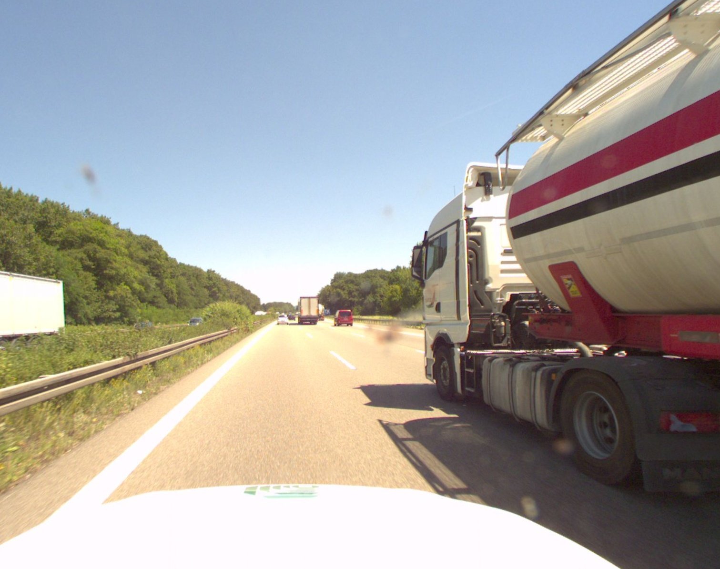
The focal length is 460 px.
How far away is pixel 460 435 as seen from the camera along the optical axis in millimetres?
5906

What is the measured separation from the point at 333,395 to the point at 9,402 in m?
5.22

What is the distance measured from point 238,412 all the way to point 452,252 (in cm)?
434

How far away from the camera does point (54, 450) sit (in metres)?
4.58

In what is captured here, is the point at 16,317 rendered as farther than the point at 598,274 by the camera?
Yes

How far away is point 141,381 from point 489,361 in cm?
688

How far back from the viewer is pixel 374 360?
579 inches

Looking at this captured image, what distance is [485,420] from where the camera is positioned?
6.70 m

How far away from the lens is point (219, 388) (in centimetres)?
905

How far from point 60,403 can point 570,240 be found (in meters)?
6.86

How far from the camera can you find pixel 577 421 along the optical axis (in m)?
4.79

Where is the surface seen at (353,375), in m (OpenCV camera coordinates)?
(-0.26, 2.21, 11.35)

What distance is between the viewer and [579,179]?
4.79m

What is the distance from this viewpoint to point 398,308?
79.4 meters

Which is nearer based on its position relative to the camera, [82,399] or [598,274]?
[598,274]

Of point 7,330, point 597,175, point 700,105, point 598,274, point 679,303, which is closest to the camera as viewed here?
point 700,105

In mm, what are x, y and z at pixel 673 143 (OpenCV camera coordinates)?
(2119, -958, 3772)

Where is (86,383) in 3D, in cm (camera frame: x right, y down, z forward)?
(-440, 156, 665)

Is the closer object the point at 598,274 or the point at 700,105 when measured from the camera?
the point at 700,105

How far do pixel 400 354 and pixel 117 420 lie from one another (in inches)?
480

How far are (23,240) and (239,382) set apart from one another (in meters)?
53.0

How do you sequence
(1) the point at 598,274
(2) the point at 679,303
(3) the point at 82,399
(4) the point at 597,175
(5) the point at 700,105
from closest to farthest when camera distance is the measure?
1. (5) the point at 700,105
2. (2) the point at 679,303
3. (4) the point at 597,175
4. (1) the point at 598,274
5. (3) the point at 82,399

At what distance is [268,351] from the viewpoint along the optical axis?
1830 cm
